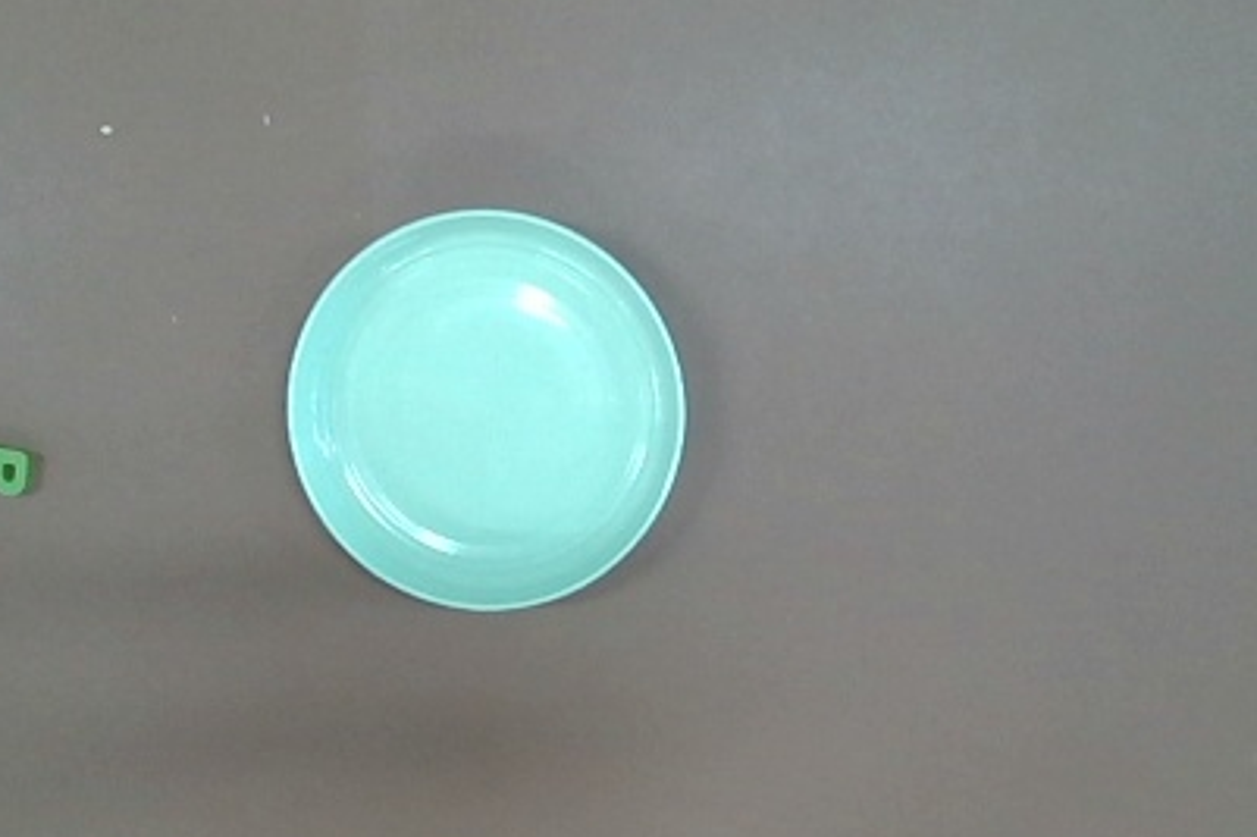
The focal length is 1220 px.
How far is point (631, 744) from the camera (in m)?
0.66
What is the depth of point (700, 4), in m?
0.58
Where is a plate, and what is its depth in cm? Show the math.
Position in the image: (484, 387)
Endpoints: (487, 211), (487, 609)
Span in the image = 609 - 211 = 398 px
Actual span ~ 19.8 cm
Distance = focal length * actual span / span in the image = 1220 * 19.8 / 398 = 60.7 cm
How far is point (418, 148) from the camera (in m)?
0.60
